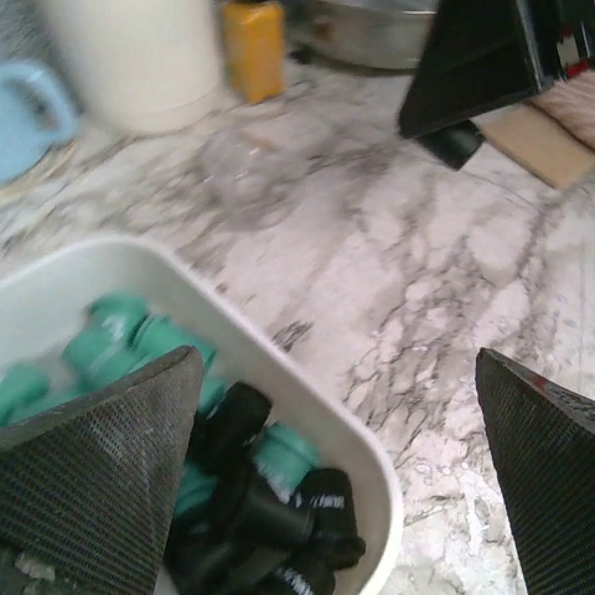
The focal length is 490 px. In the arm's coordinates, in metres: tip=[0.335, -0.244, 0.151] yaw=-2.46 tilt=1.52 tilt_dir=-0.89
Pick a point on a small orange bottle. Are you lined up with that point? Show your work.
Small orange bottle: pixel (252, 24)
Where the gripper would land if lowered vertically: (320, 478)
Gap right in the image: about -0.069 m
Gap up in the image: about 0.364 m
Image right, in the arm's axes = (cos(yaw), sin(yaw)) = (cos(-2.46), sin(-2.46)) = (-0.777, -0.630)
Image up, in the arm's axes = (-sin(yaw), cos(yaw)) = (0.630, -0.777)
Move = gap right * image right + gap up * image up = -0.069 * (-0.777, -0.630) + 0.364 * (0.630, -0.777) = (0.283, -0.239) m
Target = tip + move = (0.335, -0.244) + (0.283, -0.239) = (0.618, -0.483) m
Length of the move = sqrt(0.283^2 + (-0.239)^2) = 0.370 m
Lined up (within 0.02 m)? 0.370 >= 0.02, so no
